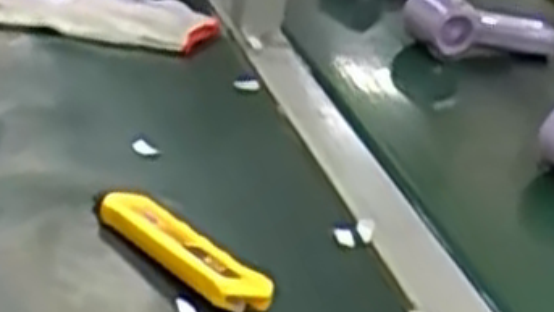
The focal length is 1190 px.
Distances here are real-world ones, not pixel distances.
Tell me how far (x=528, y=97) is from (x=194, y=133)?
0.489 m

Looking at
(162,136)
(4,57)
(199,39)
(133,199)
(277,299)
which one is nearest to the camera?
(277,299)

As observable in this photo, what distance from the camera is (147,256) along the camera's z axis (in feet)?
2.328

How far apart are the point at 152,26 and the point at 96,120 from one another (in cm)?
22.3

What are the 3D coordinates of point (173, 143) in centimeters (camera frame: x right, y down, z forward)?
(-7.5, -0.9, 86.6)

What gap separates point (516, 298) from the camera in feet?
4.433

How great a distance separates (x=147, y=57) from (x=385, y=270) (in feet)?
1.203

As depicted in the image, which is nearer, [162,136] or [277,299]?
[277,299]

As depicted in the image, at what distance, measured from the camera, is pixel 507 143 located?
127.3cm

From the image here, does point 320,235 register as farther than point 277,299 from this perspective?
Yes

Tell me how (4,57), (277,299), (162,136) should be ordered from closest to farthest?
1. (277,299)
2. (162,136)
3. (4,57)

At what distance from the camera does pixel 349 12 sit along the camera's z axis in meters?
1.361

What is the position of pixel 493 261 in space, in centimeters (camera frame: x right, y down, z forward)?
(23.4, 11.4, 132.8)

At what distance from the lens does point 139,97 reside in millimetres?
915

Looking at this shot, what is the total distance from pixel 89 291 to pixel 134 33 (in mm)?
431

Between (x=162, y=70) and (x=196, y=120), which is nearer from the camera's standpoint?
(x=196, y=120)

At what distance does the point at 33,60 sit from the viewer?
95.3 centimetres

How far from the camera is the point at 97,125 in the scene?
2.840 feet

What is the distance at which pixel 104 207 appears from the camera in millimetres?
730

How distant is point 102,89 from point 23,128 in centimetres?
8.5

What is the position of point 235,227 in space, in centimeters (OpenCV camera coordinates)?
(-2.8, 4.7, 78.2)

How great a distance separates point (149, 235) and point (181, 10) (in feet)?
1.500

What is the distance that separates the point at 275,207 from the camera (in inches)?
31.75
